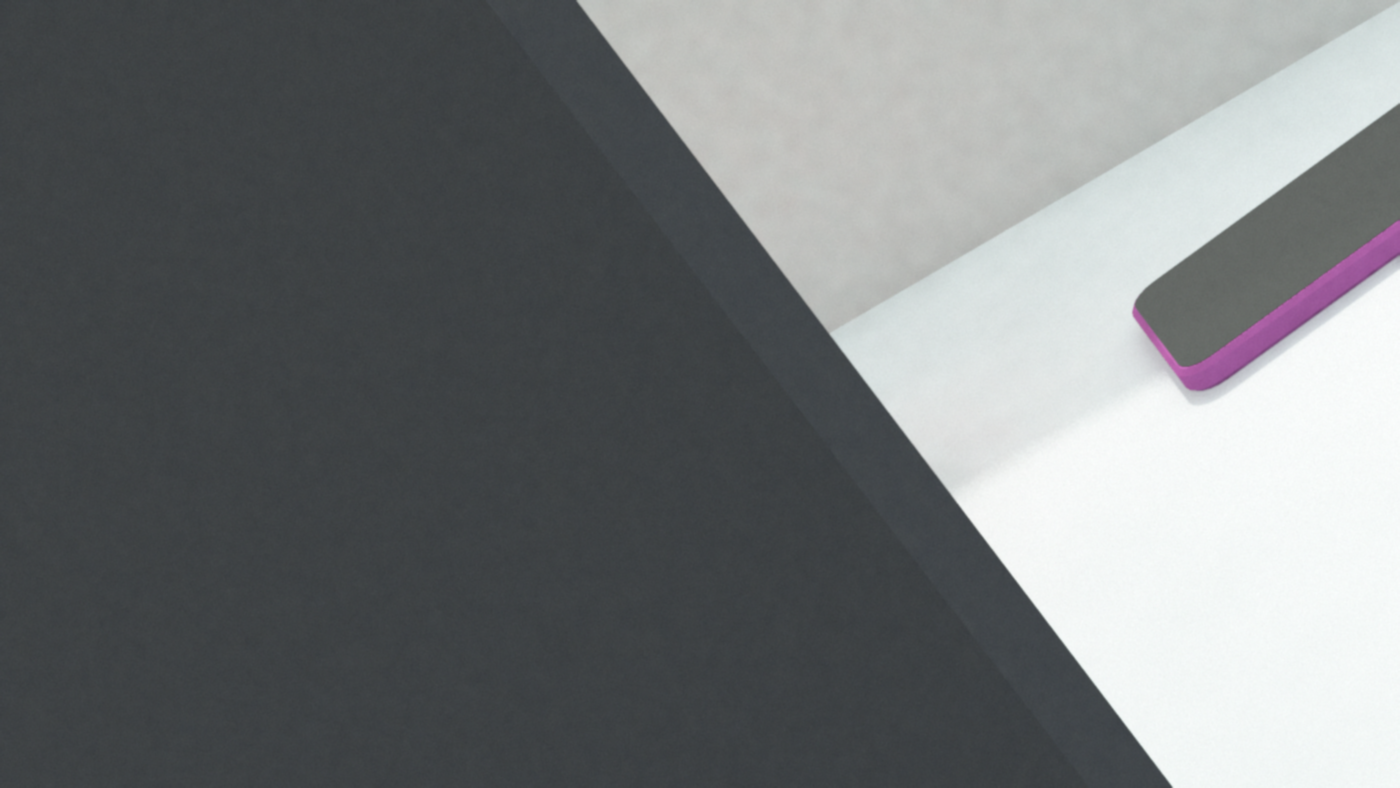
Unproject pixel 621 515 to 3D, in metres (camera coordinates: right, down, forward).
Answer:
(-0.012, 0.018, 0.667)

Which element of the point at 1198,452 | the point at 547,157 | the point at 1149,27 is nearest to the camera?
the point at 547,157

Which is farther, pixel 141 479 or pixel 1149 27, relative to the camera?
pixel 1149 27

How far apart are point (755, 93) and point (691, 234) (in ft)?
2.42

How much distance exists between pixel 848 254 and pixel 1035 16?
0.10 metres

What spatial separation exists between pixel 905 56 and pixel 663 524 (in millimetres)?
715

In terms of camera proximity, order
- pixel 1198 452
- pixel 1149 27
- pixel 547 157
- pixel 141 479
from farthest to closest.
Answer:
pixel 1149 27 → pixel 1198 452 → pixel 141 479 → pixel 547 157

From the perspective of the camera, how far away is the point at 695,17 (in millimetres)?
1370

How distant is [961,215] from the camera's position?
1390 mm

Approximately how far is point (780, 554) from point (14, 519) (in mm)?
123

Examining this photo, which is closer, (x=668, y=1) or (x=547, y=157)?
(x=547, y=157)

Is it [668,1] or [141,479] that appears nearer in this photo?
[141,479]

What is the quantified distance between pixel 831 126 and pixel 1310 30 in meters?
0.15

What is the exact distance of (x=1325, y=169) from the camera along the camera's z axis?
1.25 m

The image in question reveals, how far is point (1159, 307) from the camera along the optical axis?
124.2 centimetres

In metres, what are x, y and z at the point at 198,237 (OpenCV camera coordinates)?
(-0.073, -0.023, 0.659)

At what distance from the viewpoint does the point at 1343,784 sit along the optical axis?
3.229 ft

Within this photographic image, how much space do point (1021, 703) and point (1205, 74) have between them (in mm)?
713

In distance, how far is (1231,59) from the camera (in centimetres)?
135.4

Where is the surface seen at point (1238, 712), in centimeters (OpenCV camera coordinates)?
(12.5, 7.4, 104.1)

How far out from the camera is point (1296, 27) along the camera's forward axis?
134.7 cm

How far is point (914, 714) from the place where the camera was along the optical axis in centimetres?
67.3

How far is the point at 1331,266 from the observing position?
3.909 ft
